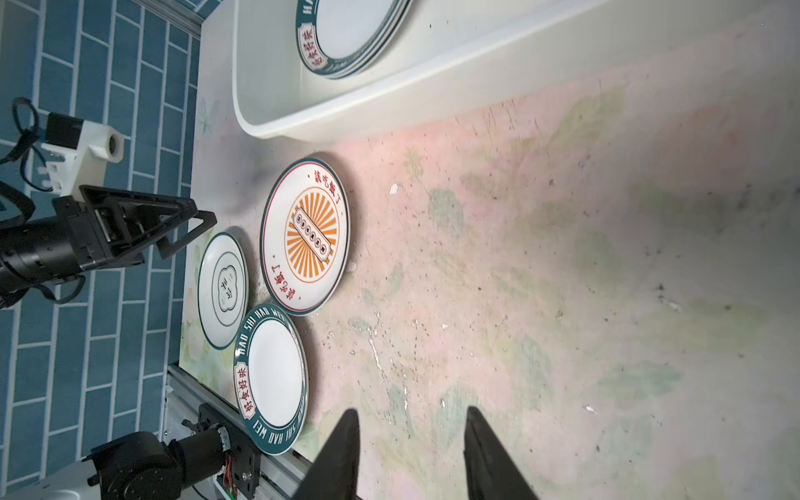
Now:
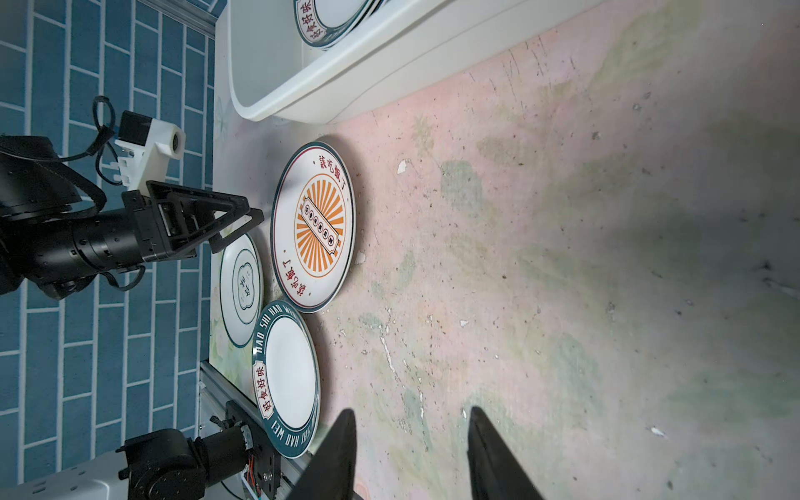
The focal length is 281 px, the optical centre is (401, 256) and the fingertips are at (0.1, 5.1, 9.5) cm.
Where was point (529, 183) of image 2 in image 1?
[501, 214]
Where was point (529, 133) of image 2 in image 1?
[502, 173]
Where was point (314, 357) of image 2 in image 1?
[303, 357]
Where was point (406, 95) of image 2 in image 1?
[399, 128]
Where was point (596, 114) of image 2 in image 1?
[552, 166]
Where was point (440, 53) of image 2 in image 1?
[434, 106]
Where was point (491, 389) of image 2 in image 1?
[467, 381]
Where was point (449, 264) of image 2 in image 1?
[434, 275]
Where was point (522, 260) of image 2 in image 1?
[494, 275]
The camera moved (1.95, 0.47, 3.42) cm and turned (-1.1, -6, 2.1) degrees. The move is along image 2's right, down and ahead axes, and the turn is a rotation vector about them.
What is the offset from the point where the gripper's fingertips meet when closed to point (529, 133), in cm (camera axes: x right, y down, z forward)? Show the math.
Match in image 1: (502, 173)
Lens distortion: small
Corrected for the turn = (502, 173) rotated by (1.1, 6, -2.1) degrees = (534, 159)
Shift in y = 159 - 133 = 26 px
Pixels from centre = 159 - 256 = -97 px
Depth = (focal length × move down - pixels from centre × move ahead) / shift = (281 × 0.47 - (-97) × 3.42) / 26 = (132.07 - (-331.74)) / 26 = 463.81 / 26 = 17.8 cm
Right of the camera ≈ 8.1 cm
Down from the camera ≈ -7.3 cm
Offset = (right, down, depth) - fingertips = (8.1, -7.3, 17.8) - (0.1, 5.1, 9.5) = (8.0, -12.4, 8.3) cm
Between the fingers? no
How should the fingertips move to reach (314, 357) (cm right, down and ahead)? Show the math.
Match in image 1: (303, 357)
Lens distortion: small
Corrected for the turn = (303, 357) rotated by (1.1, 6, -2.1) degrees = (339, 351)
Shift in x = 339 - 314 = 25 px
Pixels from centre = 339 - 401 = -62 px
Depth = (focal length × move right - pixels from centre × move ahead) / shift = (281 × 1.95 - (-62) × 3.42) / 25 = (547.95 - (-212.04)) / 25 = 759.99 / 25 = 30.4 cm
Right of the camera ≈ -9.5 cm
Down from the camera ≈ 10.1 cm
Offset = (right, down, depth) - fingertips = (-9.5, 10.1, 30.4) - (0.1, 5.1, 9.5) = (-9.6, 5.0, 20.9) cm
Between the fingers? no
